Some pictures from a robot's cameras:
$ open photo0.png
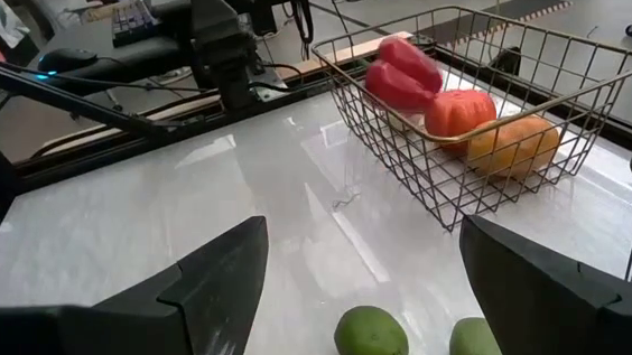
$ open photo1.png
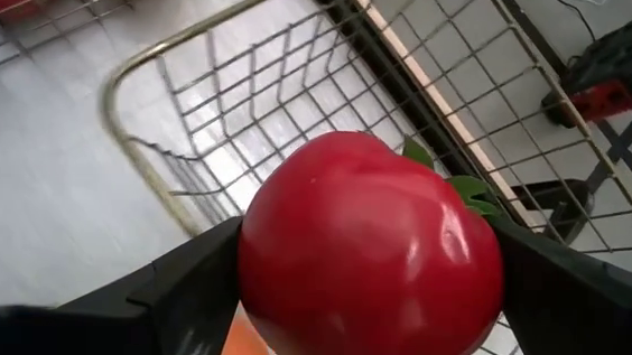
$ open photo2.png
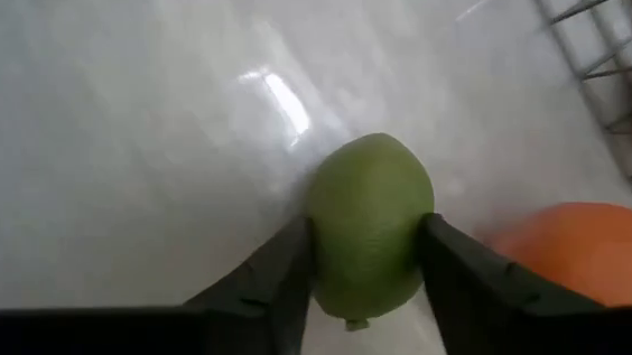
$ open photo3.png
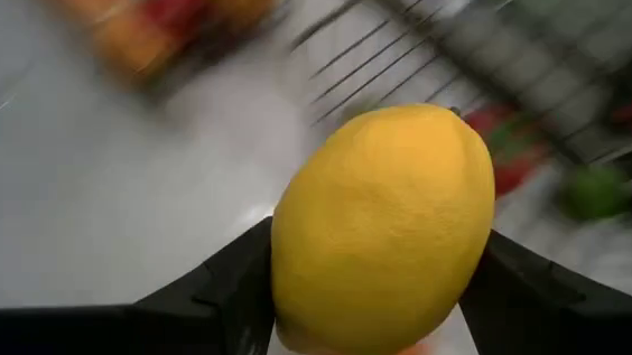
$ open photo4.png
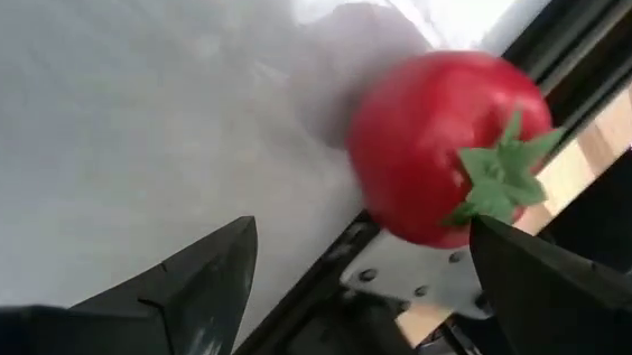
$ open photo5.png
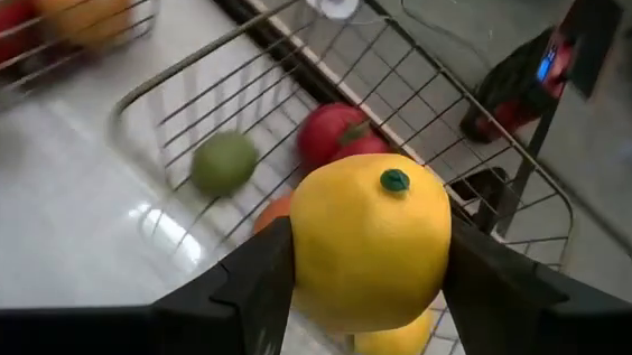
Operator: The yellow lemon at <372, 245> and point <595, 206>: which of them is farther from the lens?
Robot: Point <595, 206> is further.
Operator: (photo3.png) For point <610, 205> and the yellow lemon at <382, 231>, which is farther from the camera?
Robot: Looks like point <610, 205>.
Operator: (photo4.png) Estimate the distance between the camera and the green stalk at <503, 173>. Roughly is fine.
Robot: It's 114 mm away.
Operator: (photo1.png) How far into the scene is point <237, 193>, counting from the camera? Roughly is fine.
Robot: That's 286 mm.
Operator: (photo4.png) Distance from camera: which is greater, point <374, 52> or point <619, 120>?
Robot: It's point <619, 120>.
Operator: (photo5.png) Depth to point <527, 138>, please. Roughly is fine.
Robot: I'd say 1809 mm.
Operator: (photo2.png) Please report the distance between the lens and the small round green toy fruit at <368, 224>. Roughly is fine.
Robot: Its depth is about 103 mm.
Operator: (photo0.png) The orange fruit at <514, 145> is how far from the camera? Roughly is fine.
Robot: 349 mm from the camera.
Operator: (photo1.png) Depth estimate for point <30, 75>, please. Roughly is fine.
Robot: Somewhere near 263 mm.
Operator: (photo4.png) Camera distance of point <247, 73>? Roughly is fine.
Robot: Close to 128 mm.
